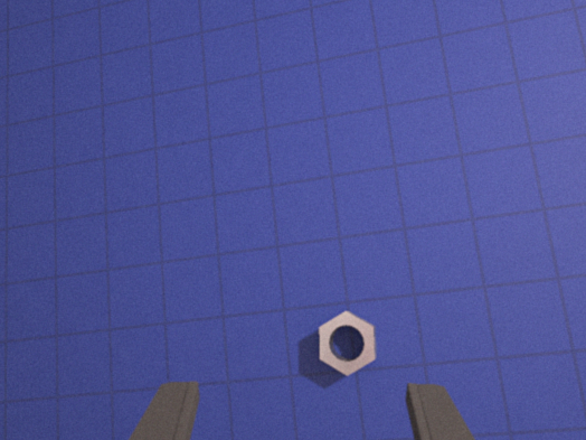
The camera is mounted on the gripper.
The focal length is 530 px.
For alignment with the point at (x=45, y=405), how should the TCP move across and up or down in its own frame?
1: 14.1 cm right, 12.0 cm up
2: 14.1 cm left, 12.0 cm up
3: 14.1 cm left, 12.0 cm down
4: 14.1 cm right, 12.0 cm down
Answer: 3
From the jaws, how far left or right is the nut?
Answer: 1.3 cm right
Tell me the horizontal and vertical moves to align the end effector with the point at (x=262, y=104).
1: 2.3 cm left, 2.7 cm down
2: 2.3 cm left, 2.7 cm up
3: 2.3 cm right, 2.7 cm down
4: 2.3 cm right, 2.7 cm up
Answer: 2
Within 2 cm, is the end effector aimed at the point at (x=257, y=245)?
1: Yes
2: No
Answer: 2
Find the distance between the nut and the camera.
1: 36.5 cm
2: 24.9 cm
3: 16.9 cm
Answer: 2
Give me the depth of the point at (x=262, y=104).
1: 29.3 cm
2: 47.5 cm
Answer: 1
